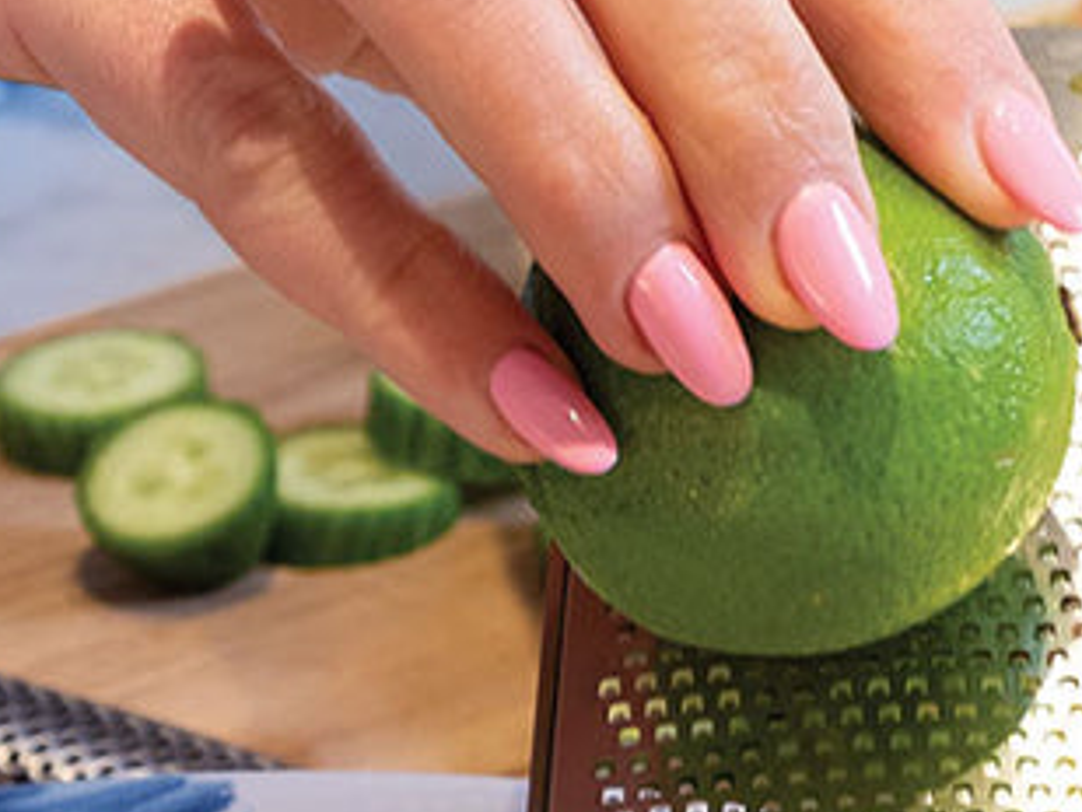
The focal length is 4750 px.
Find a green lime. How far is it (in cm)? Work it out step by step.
Position in the image: (831, 453)
Edge pixels: (586, 579), (1069, 327)
Size in the image = sqrt((1069 - 586)**2 + (579 - 327)**2) = 545 px
True size ~ 5.9 cm
Depth = focal length * true size / size in the image = 4750 * 5.9 / 545 = 51.4 cm
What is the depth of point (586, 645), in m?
0.568
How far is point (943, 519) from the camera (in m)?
0.520
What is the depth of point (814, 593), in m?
0.522
